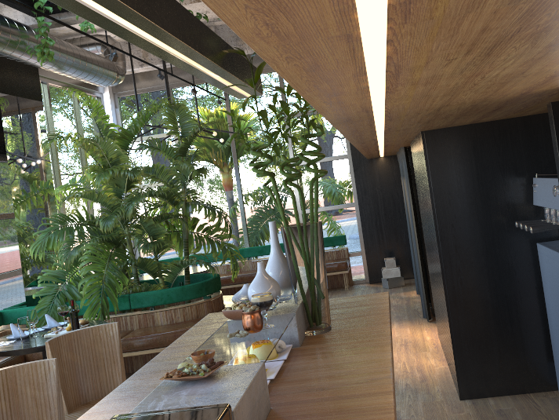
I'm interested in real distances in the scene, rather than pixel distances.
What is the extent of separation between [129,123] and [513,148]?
8.32 metres

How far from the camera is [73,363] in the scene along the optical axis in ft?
13.1

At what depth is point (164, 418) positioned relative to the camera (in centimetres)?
179

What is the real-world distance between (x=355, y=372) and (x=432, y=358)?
4154mm

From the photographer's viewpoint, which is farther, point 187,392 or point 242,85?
point 242,85

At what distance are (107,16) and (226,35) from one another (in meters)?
9.17

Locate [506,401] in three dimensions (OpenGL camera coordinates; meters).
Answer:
(1.64, -1.38, -5.07)

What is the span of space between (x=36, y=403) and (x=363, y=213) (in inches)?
334

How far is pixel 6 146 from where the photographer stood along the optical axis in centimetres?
794

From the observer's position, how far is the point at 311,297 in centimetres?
327

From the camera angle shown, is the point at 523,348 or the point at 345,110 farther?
the point at 523,348

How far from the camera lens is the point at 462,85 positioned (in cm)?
249

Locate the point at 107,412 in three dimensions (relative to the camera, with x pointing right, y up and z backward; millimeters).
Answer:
(-609, -717, -2542)

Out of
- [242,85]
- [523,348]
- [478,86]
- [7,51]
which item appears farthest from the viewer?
[7,51]

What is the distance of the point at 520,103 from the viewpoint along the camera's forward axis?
3.74m

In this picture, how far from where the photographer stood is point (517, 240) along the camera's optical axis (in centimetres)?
512

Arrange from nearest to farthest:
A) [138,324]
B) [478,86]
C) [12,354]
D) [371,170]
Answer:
[478,86]
[12,354]
[138,324]
[371,170]

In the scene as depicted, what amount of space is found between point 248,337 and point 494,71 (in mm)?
1339

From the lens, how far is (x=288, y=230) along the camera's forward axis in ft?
10.7

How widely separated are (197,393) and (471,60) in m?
1.22

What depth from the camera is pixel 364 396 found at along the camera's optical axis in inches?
89.9

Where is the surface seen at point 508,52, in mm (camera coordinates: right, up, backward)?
(612, 422, -1827)
